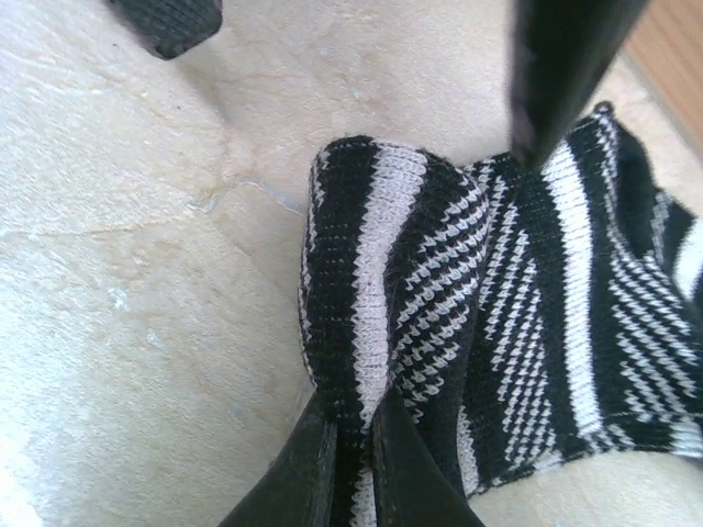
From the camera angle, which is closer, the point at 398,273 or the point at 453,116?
the point at 398,273

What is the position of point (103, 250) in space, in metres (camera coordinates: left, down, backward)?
(0.055, -0.002, -0.097)

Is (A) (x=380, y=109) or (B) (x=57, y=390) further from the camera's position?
(A) (x=380, y=109)

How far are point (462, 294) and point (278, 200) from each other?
0.175ft

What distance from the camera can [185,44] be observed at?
0.08m

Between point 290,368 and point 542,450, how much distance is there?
0.07m

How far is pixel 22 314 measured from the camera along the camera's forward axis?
8.9cm

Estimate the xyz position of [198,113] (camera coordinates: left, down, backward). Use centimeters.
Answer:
(3.9, -3.8, -11.2)

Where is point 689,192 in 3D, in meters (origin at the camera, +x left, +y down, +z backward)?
(-0.132, -0.026, -0.166)

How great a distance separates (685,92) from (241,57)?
17.0 centimetres

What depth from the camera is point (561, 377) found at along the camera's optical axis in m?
0.11

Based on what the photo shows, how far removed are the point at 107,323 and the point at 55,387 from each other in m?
0.02

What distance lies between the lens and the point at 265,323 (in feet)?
0.34

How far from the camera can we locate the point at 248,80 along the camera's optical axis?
119 mm

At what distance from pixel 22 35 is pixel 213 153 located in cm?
5.1

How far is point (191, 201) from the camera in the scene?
0.11 metres

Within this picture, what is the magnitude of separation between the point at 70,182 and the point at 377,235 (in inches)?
2.85

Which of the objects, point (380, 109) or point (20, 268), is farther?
point (380, 109)

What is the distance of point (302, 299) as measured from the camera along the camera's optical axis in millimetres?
82

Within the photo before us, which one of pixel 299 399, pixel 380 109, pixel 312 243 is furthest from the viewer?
pixel 380 109

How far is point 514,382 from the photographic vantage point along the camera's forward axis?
10.5 centimetres

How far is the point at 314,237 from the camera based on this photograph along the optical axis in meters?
0.08

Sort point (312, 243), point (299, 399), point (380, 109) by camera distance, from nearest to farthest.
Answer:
point (312, 243) → point (299, 399) → point (380, 109)
